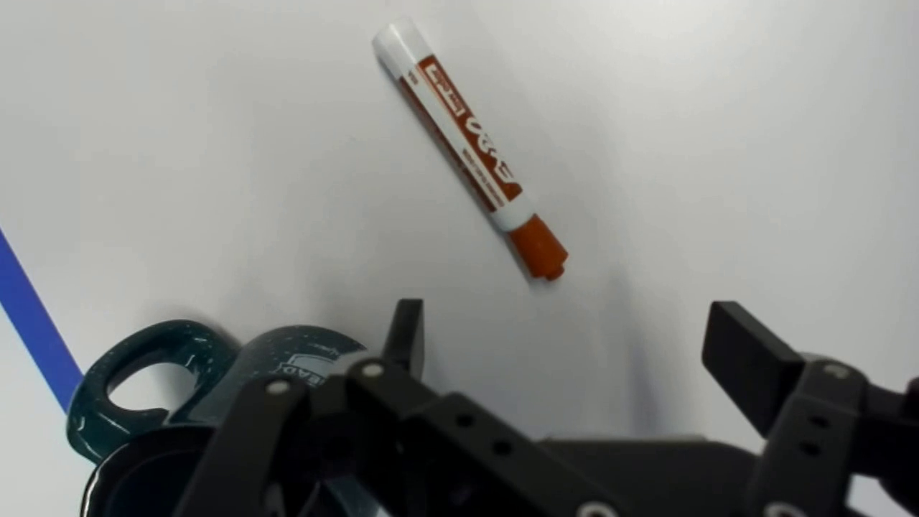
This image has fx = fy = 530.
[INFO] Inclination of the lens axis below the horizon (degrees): 71
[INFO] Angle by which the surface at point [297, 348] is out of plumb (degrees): 1
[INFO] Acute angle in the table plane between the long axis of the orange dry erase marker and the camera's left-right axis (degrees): 54
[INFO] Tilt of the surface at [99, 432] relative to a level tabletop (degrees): 34
